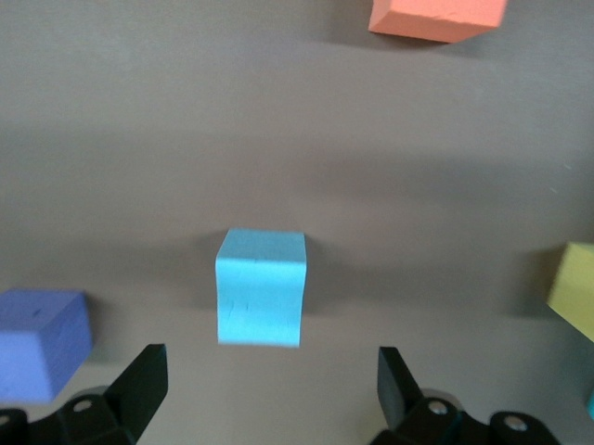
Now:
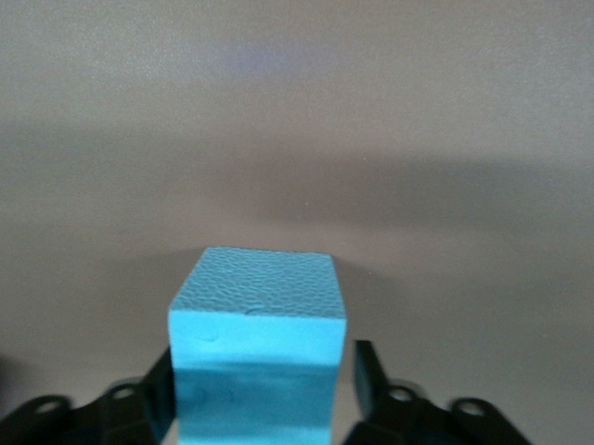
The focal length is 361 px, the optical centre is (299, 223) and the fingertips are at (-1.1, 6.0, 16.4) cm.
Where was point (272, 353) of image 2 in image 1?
[268, 281]
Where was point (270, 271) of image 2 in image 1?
[267, 241]
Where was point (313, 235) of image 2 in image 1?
[293, 221]
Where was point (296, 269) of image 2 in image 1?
[282, 240]
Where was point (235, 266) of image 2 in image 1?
[247, 239]
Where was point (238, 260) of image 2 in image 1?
[249, 235]
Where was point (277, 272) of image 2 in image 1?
[271, 242]
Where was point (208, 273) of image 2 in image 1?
[232, 242]
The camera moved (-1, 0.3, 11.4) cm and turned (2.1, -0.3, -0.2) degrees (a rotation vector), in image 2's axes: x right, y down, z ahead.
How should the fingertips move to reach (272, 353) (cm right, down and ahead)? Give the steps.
Match in image 1: (268, 281)
Lens distortion: small
Without the rotation = (268, 281) rotated by (-2.1, 0.3, 0.2) degrees = (269, 295)
Shift in y = 295 - 353 = -58 px
Pixels from centre = 295 - 223 = 72 px
Depth = (focal length × move down - pixels from centre × move ahead) / shift = (361 × 0.3 - 72 × 11.4) / (-58) = (108.3 - 820.8) / (-58) = -712.5 / (-58) = 12.3 cm
Right of the camera = (x - centre x) × depth / focal length = (272 - 299) × 12.3 / 361 = -0.9 cm
Down from the camera = (y - centre y) × depth / focal length = (353 - 223) × 12.3 / 361 = 4.4 cm
Offset = (right, down, depth) - fingertips = (-0.9, 4.4, 12.3) - (-1.1, 6.0, 16.4) = (0.2, -1.6, -4.1) cm
Would closing now pinch that exact spot? no
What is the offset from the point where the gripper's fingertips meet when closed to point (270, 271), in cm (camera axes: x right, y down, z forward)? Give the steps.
Match in image 1: (267, 241)
Lens distortion: small
Without the rotation = (267, 241) rotated by (-2.1, 0.3, 0.2) degrees = (269, 254)
Shift in y = 254 - 271 = -17 px
Pixels from centre = 254 - 223 = 31 px
Depth = (focal length × move down - pixels from centre × move ahead) / shift = (361 × 0.3 - 31 × 11.4) / (-17) = (108.3 - 353.4) / (-17) = -245.1 / (-17) = 14.4 cm
Right of the camera = (x - centre x) × depth / focal length = (270 - 299) × 14.4 / 361 = -1.2 cm
Down from the camera = (y - centre y) × depth / focal length = (271 - 223) × 14.4 / 361 = 1.9 cm
Offset = (right, down, depth) - fingertips = (-1.2, 1.9, 14.4) - (-1.1, 6.0, 16.4) = (-0.1, -4.1, -2.0) cm
Would closing now pinch that exact spot? no
